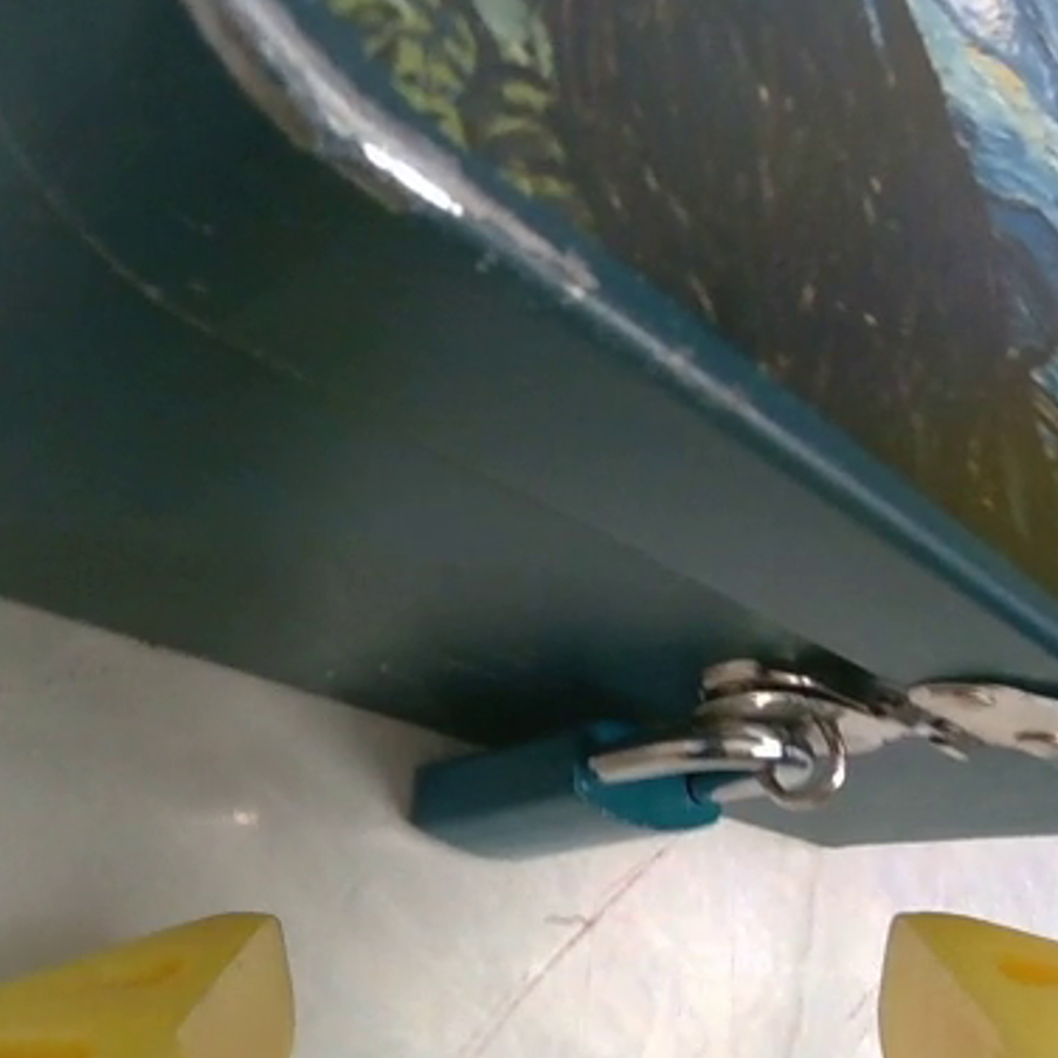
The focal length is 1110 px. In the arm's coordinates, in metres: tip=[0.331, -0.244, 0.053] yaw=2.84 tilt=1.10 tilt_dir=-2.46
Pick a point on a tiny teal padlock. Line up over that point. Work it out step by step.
Tiny teal padlock: at (533, 786)
Spot straight below the gripper: (346, 980)
Offset right in the picture ≈ 0.007 m
Offset up in the picture ≈ 0.019 m
Picture right, in the arm's axes = (cos(yaw), sin(yaw)) = (cos(2.84), sin(2.84)) = (-0.955, 0.297)
Picture up, in the arm's axes = (-sin(yaw), cos(yaw)) = (-0.297, -0.955)
Move = offset right · picture right + offset up · picture up = 0.007 · (-0.955, 0.297) + 0.019 · (-0.297, -0.955) = (-0.012, -0.016) m
Goal = tip + move = (0.331, -0.244) + (-0.012, -0.016) = (0.319, -0.260) m
Distance to move = √((-0.012)² + (-0.016)²) = 0.02000 m
Already lined up (within 0.02 m)? 0.02000 ≥ 0.02, so no
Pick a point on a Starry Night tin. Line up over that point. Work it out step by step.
Starry Night tin: at (541, 417)
Spot straight below the gripper: (346, 980)
Offset right in the picture ≈ -0.041 m, ignoring height (the point only appears right of the landing spot because of the viewpoint)
Offset up in the picture ≈ 0.024 m
Picture right, in the arm's axes = (cos(yaw), sin(yaw)) = (cos(2.84), sin(2.84)) = (-0.955, 0.297)
Picture up, in the arm's axes = (-sin(yaw), cos(yaw)) = (-0.297, -0.955)
Move = offset right · picture right + offset up · picture up = -0.041 · (-0.955, 0.297) + 0.024 · (-0.297, -0.955) = (0.032, -0.035) m
Goal = tip + move = (0.331, -0.244) + (0.032, -0.035) = (0.363, -0.279) m
Distance to move = √(0.032² + (-0.035)²) = 0.047 m
Already lined up (within 0.02 m)? 0.047 ≥ 0.02, so no
